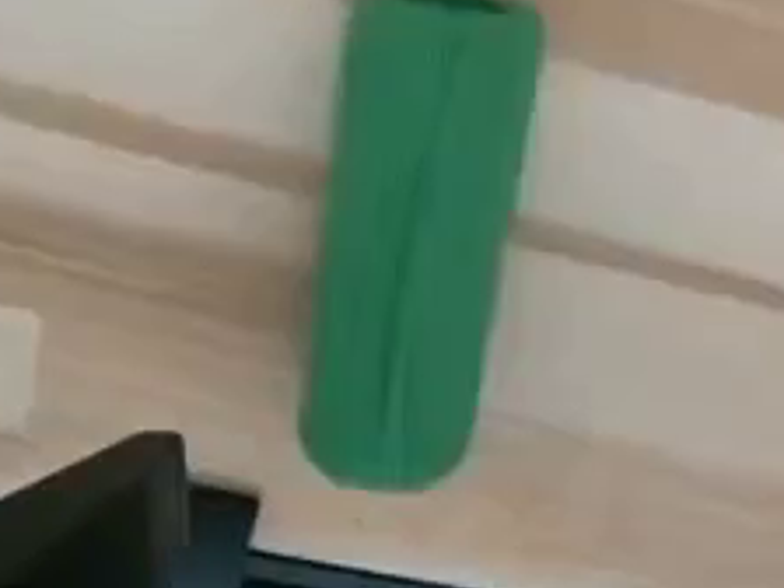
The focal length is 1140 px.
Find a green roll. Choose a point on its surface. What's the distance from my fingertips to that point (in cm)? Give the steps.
Where the fingertips would meet: pixel (590, 478), depth ≈ 10.9 cm
Green roll: pixel (446, 40), depth ≈ 20.6 cm
Ahead = object depth − fingertip depth = 20.6 − 10.9 = 9.7 cm
Right of the fingertips ≈ -1.7 cm
Down from the fingertips ≈ -6.3 cm
Distance = √(ahead² + right² + down²) = √(9.7² + (-1.7)² + (-6.3)²) = 11.7 cm
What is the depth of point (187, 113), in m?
0.239
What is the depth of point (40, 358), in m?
0.261
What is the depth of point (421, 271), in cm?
22.2
